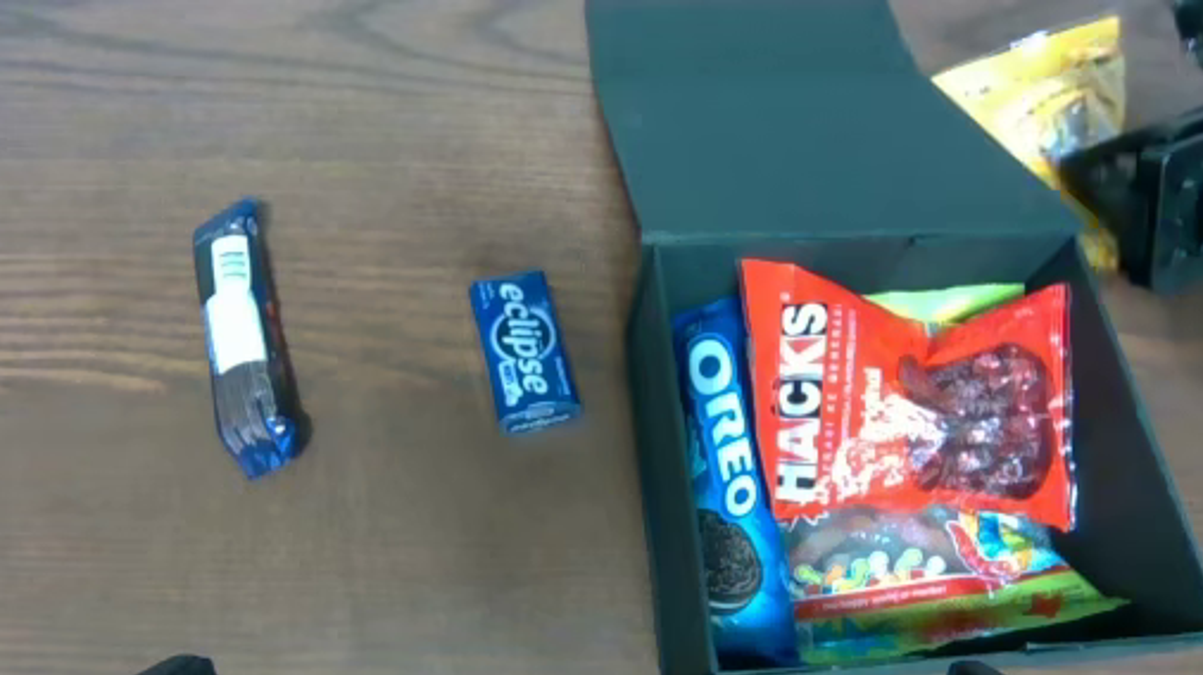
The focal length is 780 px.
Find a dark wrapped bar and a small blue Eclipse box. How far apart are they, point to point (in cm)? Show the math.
Dark wrapped bar: pixel (246, 369), depth: about 35.4 cm
Small blue Eclipse box: pixel (526, 352), depth: about 36.8 cm
Offset across the image: about 12.9 cm
Depth offset = 36.8 - 35.4 = 1.4 cm
Total distance = sqrt(offset across the image^2 + depth offset^2) = sqrt(12.9^2 + 1.4^2) = 13.0 cm
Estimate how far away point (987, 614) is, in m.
0.33
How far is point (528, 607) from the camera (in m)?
0.35
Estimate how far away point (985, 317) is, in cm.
35.5
